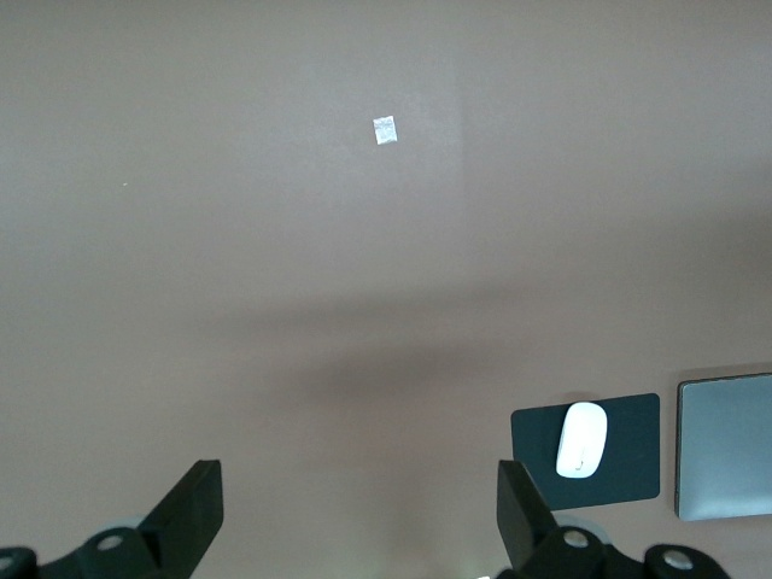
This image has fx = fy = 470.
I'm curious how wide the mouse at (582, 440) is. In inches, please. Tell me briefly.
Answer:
To fit around the mouse at (582, 440), the fingers should spread 2.4 in.
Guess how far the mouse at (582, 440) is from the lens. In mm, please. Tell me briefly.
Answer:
Seen from the camera, the mouse at (582, 440) lies at a depth of 632 mm.
